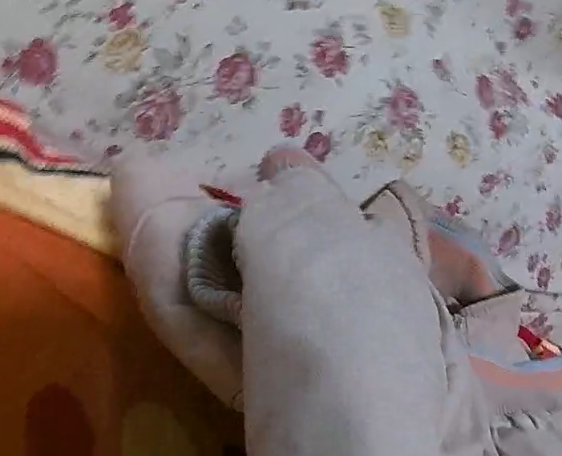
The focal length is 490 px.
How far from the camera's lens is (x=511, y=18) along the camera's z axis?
34.9cm

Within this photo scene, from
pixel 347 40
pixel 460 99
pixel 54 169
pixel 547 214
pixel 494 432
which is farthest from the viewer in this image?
pixel 547 214

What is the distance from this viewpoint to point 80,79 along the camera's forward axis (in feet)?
0.804

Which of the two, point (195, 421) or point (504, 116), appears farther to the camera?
point (504, 116)

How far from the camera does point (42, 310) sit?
0.592 feet

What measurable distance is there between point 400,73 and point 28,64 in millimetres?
227

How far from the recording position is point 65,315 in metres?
0.186

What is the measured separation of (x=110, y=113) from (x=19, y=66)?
0.061 m

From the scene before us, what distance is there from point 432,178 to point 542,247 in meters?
0.153

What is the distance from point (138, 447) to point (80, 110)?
179 mm

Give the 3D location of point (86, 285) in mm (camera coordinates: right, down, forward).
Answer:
(-85, 21, 204)

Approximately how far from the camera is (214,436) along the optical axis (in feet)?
0.594

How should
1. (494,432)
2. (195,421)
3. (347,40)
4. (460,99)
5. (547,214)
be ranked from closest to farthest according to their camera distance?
1. (195,421)
2. (494,432)
3. (347,40)
4. (460,99)
5. (547,214)

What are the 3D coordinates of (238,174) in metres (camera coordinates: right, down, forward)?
(-0.026, -0.033, 0.296)

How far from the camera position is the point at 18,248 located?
0.195 meters

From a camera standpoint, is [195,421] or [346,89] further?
[346,89]

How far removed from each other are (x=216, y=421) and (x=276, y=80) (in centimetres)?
19.0

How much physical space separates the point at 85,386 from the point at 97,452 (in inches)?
1.04

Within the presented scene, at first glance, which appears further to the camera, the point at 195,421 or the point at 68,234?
the point at 68,234

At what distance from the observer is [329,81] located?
11.57 inches

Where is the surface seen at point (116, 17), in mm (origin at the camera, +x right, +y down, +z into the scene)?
(-91, -116, 241)

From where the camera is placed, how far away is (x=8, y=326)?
166mm

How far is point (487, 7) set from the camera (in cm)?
33.9
